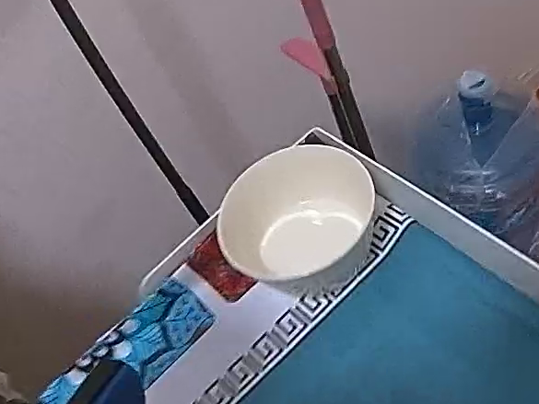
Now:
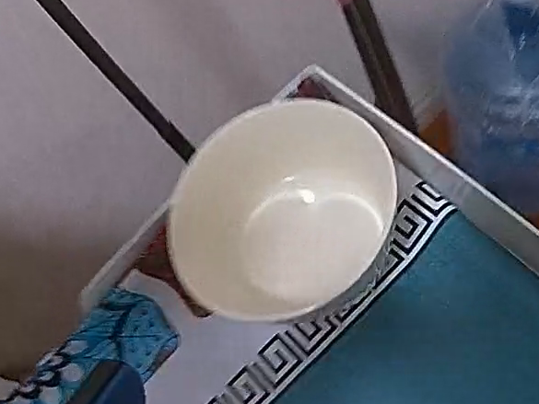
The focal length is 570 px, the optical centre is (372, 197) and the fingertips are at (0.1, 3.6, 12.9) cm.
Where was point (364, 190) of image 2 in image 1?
[355, 211]
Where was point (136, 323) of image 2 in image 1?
[179, 309]
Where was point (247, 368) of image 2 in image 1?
[266, 333]
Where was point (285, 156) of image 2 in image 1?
[299, 185]
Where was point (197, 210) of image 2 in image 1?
[237, 218]
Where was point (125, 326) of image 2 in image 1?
[171, 311]
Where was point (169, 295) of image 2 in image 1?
[206, 289]
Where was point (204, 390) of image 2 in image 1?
[233, 352]
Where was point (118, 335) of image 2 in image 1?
[164, 319]
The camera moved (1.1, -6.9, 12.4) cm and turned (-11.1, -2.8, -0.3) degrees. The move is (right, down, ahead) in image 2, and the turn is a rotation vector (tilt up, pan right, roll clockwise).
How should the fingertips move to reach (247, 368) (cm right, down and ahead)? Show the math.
Match in image 1: (266, 333)
Lens distortion: small
Corrected for the turn = (266, 333) rotated by (11.1, 2.8, 0.3) degrees = (297, 219)
Shift in y = 219 - 368 = -149 px
Pixels from centre = 219 - 197 = 22 px
Depth = (focal length * move down - pixels from centre * move ahead) / shift = (570 * (-6.9) - 22 * 12.4) / (-149) = (-3933 - 272.8) / (-149) = -4205.8 / (-149) = 28.2 cm
Right of the camera: about -6.5 cm
Down from the camera: about 8.9 cm
Offset = (right, down, depth) - fingertips = (-6.5, 8.9, 28.2) - (0.1, 3.6, 12.9) = (-6.6, 5.3, 15.3) cm
Would closing now pinch that exact spot? no
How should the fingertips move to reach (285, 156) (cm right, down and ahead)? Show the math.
Match in image 1: (299, 185)
Lens distortion: small
Corrected for the turn = (299, 185) rotated by (11.1, 2.8, 0.3) degrees = (326, 73)
Shift in y = 73 - 156 = -83 px
Pixels from centre = 73 - 197 = -124 px
Depth = (focal length * move down - pixels from centre * move ahead) / shift = (570 * (-6.9) - (-124) * 12.4) / (-83) = (-3933 - (-1537.6)) / (-83) = -2395.4 / (-83) = 28.9 cm
Right of the camera = (x - centre x) * depth / focal length = (285 - 372) * 28.9 / 570 = -4.4 cm
Down from the camera = (y - centre y) * depth / focal length = (156 - 197) * 28.9 / 570 = -2.1 cm
Offset = (right, down, depth) - fingertips = (-4.4, -2.1, 28.9) - (0.1, 3.6, 12.9) = (-4.5, -5.7, 16.0) cm
Would closing now pinch that exact spot? no
